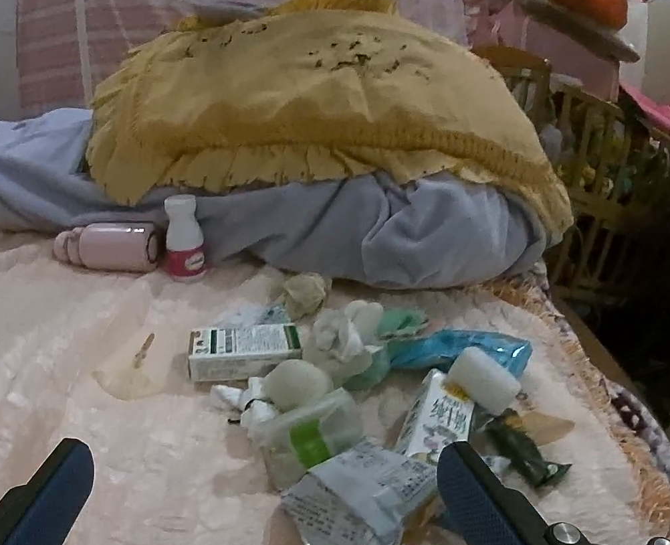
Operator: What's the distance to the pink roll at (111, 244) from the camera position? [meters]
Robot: 0.489 metres.
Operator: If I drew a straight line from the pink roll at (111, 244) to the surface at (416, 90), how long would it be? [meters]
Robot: 0.446 metres.
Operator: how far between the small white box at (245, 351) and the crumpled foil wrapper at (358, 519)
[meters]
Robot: 0.207 metres.
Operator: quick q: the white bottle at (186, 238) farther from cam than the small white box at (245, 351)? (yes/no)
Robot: Yes.
